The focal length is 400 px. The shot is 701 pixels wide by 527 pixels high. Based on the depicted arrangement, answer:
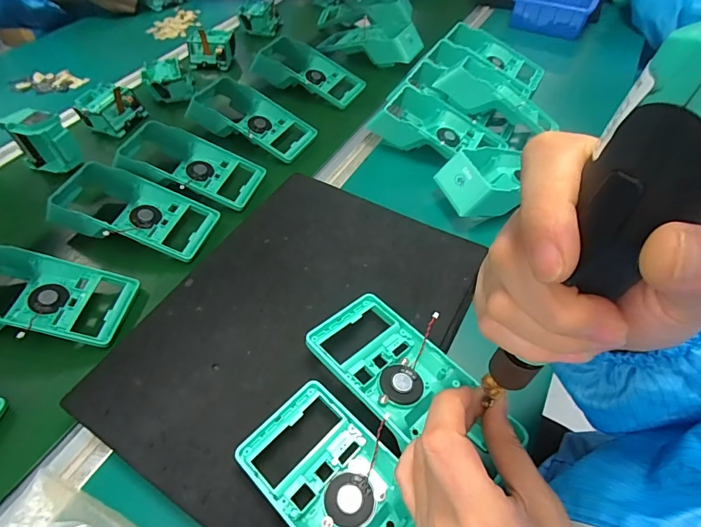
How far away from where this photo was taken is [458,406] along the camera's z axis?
0.196 metres

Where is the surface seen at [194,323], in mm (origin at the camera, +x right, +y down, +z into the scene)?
(-144, 57, 366)

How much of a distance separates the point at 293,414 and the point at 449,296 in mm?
183

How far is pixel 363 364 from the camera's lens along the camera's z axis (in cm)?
31.8

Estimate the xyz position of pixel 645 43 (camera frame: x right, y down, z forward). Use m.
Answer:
(0.567, -0.420, 0.812)

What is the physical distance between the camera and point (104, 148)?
0.614m

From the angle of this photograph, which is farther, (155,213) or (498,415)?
(155,213)

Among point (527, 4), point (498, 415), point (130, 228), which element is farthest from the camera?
point (527, 4)

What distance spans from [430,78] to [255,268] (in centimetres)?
42.8

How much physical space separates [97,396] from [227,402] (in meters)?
0.109

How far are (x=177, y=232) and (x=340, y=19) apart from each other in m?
0.596

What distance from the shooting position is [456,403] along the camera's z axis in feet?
0.649

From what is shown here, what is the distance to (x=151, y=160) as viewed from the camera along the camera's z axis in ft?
1.900

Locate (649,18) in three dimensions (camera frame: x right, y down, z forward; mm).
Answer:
(566, -461, 803)

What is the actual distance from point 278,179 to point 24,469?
1.368 feet

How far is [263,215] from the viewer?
45.1 cm

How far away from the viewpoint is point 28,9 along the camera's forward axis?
84.3 cm

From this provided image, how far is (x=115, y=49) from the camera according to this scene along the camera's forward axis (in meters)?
0.827

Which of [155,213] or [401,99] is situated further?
[401,99]

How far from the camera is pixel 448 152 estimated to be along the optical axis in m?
0.532

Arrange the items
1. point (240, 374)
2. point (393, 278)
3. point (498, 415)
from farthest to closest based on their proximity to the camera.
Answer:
point (393, 278) > point (240, 374) > point (498, 415)

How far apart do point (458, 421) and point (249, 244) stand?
0.989 feet

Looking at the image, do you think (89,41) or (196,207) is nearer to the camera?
(196,207)
